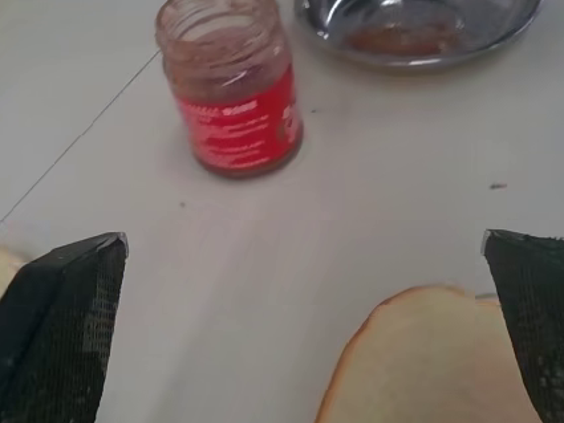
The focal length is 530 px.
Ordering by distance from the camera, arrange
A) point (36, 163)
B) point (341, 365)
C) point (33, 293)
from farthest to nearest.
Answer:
point (36, 163) → point (341, 365) → point (33, 293)

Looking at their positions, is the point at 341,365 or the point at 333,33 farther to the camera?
the point at 333,33

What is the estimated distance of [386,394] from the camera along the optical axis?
0.172m

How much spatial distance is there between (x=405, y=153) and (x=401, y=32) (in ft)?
0.328

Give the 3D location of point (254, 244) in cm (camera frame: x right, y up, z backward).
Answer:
(-1.2, -1.5, -23.4)

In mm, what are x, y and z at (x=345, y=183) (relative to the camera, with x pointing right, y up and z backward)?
(30, 13, -248)

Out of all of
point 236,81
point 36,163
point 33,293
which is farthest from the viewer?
point 36,163

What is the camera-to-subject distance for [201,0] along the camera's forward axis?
22.9 centimetres

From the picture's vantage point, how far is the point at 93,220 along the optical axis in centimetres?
25.7

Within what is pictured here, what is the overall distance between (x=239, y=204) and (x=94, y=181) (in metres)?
0.084

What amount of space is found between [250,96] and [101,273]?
14.4cm

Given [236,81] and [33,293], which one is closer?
[33,293]

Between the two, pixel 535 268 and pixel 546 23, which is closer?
pixel 535 268

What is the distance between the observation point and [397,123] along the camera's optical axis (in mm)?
267

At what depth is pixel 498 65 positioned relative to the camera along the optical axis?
284 mm

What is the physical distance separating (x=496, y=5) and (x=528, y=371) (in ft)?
0.910

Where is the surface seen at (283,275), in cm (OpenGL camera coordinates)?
(0.0, -2.7, -22.1)

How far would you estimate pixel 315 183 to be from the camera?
25.0 centimetres

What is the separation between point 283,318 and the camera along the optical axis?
208 millimetres

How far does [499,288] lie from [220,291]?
0.140 meters

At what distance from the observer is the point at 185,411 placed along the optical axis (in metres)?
0.190

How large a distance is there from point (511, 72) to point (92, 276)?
26.2 centimetres

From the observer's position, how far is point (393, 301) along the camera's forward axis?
0.629 ft
